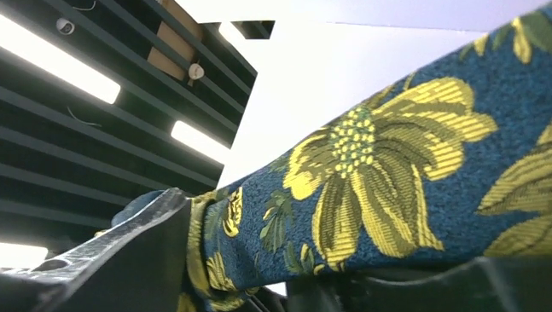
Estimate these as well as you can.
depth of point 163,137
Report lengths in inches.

81.1

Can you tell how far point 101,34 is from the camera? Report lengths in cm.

164.7

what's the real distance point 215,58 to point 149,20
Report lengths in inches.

20.3

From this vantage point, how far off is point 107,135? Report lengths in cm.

177.9

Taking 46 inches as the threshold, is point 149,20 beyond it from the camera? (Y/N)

Y

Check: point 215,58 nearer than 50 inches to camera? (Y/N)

N

